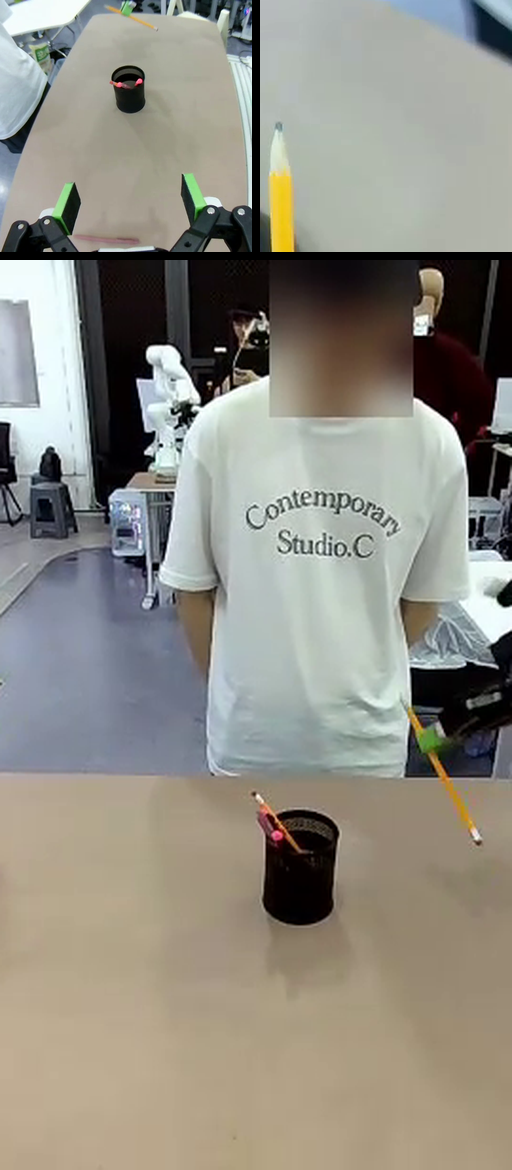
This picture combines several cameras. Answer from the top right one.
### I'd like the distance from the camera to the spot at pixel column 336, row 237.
Roughly 0.376 metres from the viewpoint.

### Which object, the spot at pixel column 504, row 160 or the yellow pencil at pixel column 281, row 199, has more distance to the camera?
The spot at pixel column 504, row 160, by depth.

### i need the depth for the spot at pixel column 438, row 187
Looks like 0.381 metres.

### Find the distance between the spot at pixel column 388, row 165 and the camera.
I'd say 0.399 metres.

